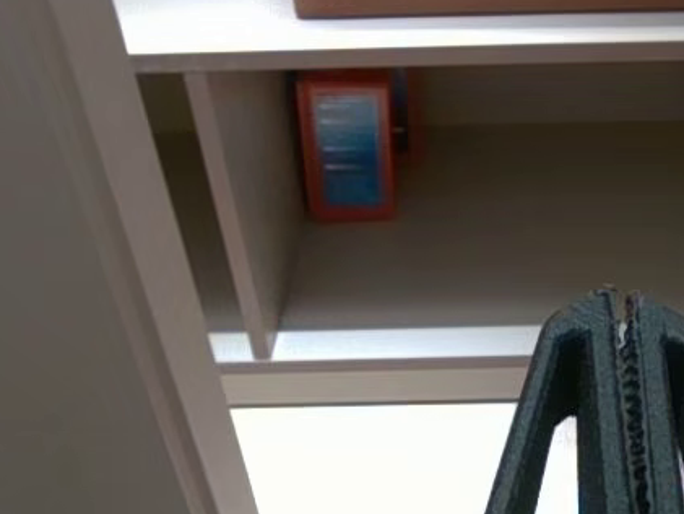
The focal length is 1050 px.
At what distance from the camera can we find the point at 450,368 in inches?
44.85

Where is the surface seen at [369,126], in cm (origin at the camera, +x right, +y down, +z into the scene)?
(3.6, -15.1, 126.4)

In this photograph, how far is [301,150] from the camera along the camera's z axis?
132.5cm

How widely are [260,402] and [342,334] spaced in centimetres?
11.8

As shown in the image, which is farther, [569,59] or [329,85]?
[329,85]

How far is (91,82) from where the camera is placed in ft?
1.745

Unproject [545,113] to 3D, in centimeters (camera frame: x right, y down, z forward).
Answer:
(28.1, -19.7, 145.1)

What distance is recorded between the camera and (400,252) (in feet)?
4.203

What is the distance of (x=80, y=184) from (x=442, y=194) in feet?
2.802

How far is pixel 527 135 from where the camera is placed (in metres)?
1.431

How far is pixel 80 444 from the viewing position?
2.252ft

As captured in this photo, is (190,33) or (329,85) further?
(329,85)

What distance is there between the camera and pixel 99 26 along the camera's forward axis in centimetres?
53.2

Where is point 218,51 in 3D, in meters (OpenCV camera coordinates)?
(-0.103, -0.176, 0.969)

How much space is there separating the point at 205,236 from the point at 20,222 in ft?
2.529

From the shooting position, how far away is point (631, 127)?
1.414 meters

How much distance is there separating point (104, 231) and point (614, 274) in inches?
29.65

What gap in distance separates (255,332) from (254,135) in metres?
0.207

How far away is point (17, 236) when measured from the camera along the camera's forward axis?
23.10 inches

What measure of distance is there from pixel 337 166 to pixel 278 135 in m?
0.103
